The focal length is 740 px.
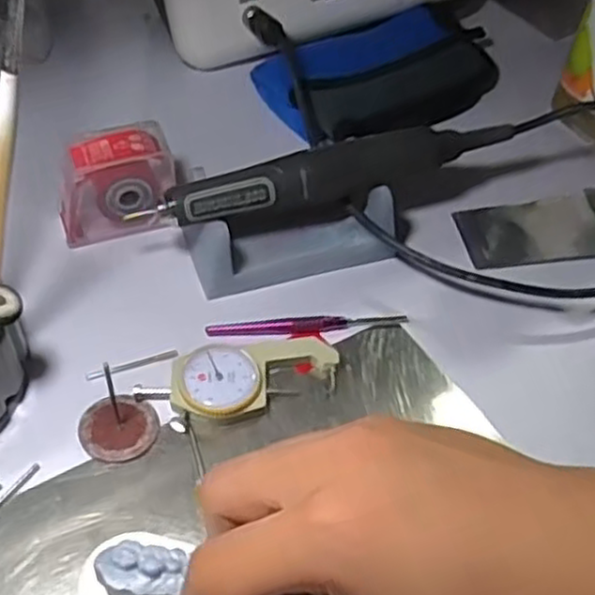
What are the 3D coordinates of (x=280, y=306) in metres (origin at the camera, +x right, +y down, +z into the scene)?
(-0.009, 0.005, 0.377)

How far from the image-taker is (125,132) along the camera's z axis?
0.382 metres

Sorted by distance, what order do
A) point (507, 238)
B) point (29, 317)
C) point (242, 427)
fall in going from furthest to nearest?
1. point (507, 238)
2. point (29, 317)
3. point (242, 427)

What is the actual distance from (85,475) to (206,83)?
0.285 m

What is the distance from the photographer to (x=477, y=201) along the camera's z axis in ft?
1.451

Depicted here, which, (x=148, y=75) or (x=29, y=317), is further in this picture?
(x=148, y=75)

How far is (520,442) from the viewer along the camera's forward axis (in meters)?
0.355

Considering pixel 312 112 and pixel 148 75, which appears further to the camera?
pixel 148 75

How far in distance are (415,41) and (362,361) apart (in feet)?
0.828

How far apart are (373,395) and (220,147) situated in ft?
0.643

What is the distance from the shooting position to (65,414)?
0.328 metres

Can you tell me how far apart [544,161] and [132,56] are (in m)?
0.287

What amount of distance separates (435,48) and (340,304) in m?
0.214

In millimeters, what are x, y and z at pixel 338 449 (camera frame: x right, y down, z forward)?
(12, 45, 219)

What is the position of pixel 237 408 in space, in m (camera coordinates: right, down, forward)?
(-0.027, 0.050, 0.326)

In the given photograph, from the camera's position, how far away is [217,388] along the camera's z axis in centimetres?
33.1

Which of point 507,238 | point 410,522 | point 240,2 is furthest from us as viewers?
point 240,2

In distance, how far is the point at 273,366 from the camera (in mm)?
350

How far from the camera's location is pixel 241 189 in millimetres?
362

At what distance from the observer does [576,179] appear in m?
0.461

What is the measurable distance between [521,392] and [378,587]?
18.9 cm

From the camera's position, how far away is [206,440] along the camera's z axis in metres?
0.323

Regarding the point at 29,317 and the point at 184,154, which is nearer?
the point at 29,317
